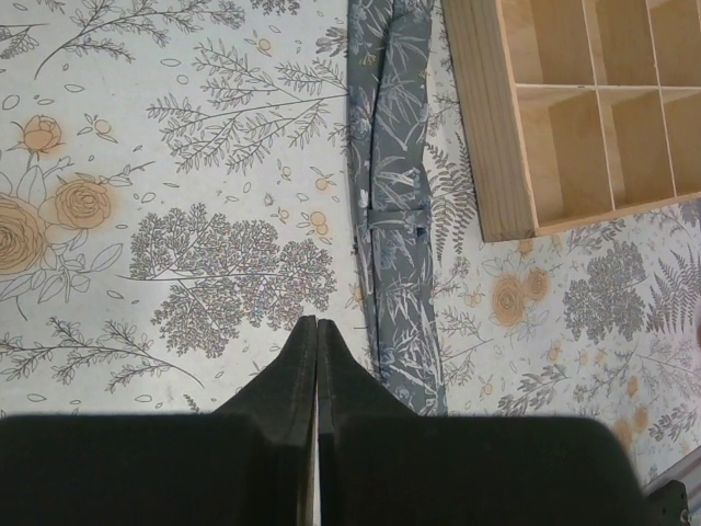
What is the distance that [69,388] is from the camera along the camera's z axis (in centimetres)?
23.3

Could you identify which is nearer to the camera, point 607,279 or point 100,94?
point 100,94

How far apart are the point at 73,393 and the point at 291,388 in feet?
0.661

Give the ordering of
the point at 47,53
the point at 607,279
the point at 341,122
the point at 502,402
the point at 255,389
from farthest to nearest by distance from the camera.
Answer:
the point at 607,279, the point at 502,402, the point at 341,122, the point at 47,53, the point at 255,389

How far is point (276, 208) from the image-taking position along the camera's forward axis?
11.88 inches

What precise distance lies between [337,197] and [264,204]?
5.5 centimetres

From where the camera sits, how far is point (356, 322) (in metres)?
0.330

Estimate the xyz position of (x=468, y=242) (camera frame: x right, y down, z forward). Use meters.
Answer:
(0.096, -0.016, 0.393)

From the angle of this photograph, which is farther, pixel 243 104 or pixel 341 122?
pixel 341 122

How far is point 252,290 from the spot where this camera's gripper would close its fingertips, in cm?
15.0

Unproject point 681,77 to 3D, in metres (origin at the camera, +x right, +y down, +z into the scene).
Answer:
(0.366, -0.205, 0.538)

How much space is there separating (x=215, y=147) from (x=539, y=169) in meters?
0.301

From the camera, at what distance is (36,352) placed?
0.226 meters

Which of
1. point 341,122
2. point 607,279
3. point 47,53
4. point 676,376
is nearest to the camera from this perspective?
point 47,53

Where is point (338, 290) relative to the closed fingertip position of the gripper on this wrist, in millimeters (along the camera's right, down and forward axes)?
(1, -1, 175)

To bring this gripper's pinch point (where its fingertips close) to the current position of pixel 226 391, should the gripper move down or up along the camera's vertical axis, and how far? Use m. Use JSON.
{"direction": "down", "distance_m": 0.057}

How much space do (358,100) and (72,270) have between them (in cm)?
21.4

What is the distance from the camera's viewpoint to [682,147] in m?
0.546

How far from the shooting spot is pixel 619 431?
1.626 feet

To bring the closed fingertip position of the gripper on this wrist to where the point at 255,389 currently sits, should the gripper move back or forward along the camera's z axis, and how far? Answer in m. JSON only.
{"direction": "back", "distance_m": 0.061}

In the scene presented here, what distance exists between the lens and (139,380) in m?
0.252

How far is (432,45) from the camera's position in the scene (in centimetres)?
38.6

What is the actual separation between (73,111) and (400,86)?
8.42 inches

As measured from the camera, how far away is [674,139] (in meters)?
0.550

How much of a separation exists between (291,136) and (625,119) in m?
0.382

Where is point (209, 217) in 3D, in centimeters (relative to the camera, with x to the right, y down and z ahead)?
(-8.4, -2.7, 27.8)
